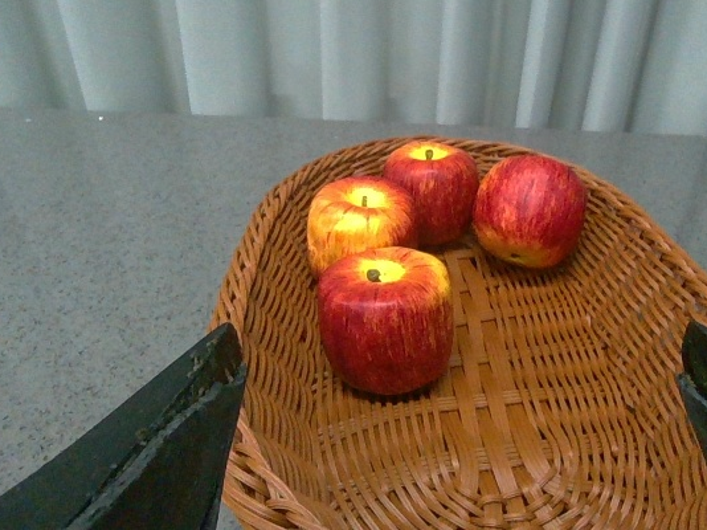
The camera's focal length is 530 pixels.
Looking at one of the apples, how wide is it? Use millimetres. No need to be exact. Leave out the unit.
63
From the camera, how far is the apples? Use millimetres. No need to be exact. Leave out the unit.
233
